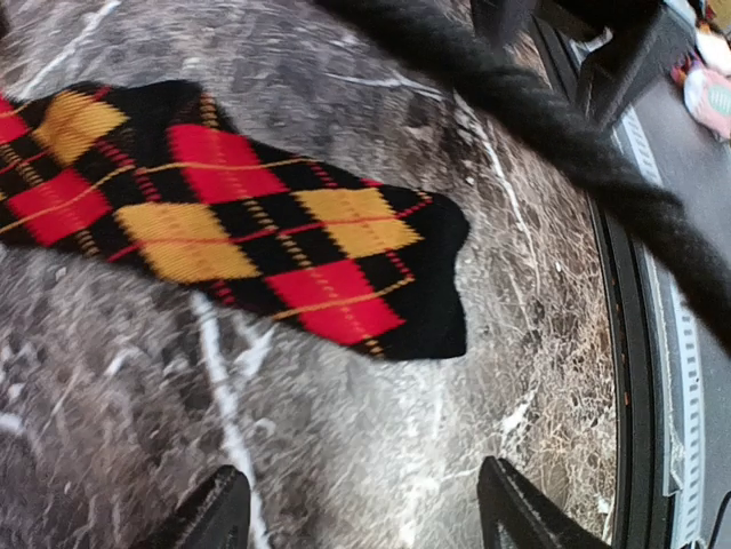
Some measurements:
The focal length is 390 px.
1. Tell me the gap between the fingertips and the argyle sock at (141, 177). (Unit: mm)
Approximately 138 millimetres.
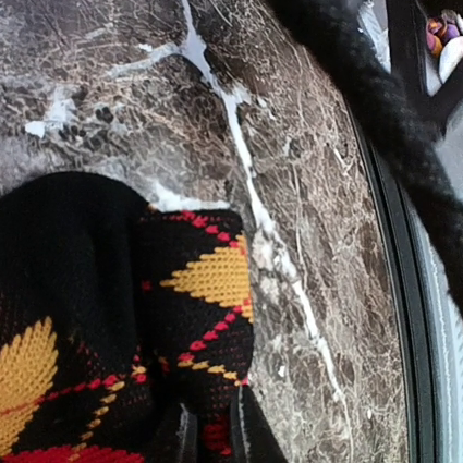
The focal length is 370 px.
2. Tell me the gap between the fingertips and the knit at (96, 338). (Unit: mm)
Approximately 38 millimetres.
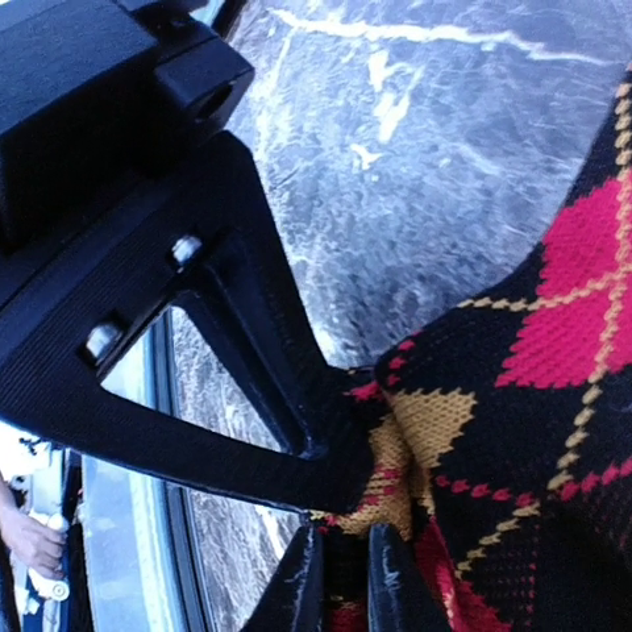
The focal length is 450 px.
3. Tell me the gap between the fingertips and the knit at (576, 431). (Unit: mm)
Approximately 59 millimetres.
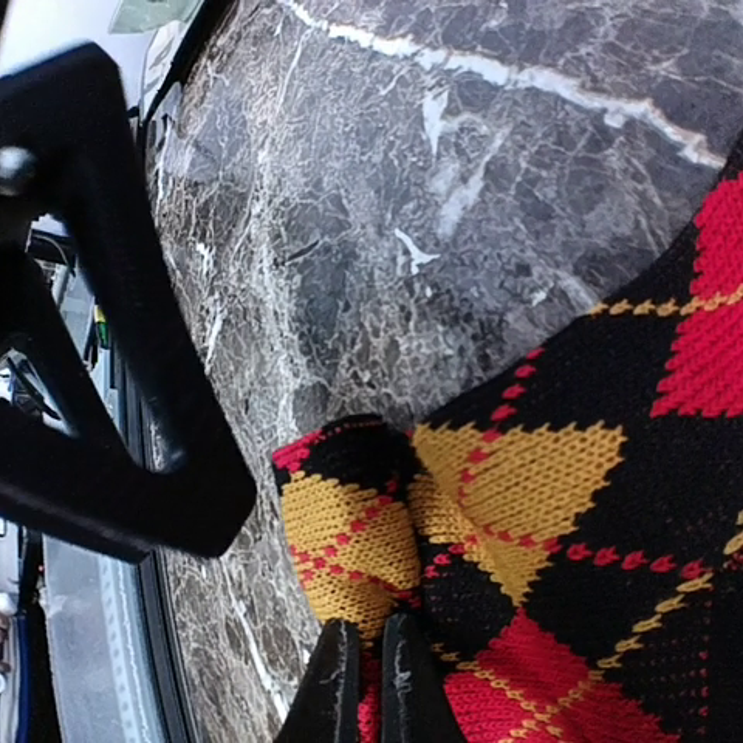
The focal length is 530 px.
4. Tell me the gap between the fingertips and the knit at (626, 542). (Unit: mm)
Approximately 56 millimetres.
